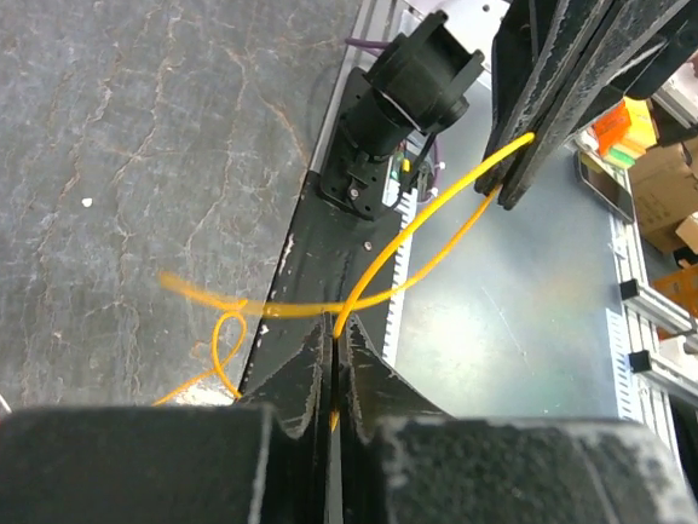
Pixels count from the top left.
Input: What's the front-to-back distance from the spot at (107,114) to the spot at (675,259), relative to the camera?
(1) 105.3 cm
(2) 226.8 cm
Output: (2) 226.8 cm
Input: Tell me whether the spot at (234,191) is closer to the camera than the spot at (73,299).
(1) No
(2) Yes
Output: (1) No
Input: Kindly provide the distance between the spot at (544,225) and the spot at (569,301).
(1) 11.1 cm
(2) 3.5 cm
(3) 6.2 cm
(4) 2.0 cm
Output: (1) 11.1 cm
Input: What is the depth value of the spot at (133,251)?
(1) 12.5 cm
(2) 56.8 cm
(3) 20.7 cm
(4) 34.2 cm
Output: (4) 34.2 cm
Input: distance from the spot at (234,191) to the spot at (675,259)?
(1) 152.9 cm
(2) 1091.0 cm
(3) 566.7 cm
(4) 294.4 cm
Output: (4) 294.4 cm
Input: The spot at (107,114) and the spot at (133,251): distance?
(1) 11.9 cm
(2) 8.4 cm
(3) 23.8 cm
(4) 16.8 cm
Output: (1) 11.9 cm
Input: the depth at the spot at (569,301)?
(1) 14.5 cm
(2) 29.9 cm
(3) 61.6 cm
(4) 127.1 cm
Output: (3) 61.6 cm
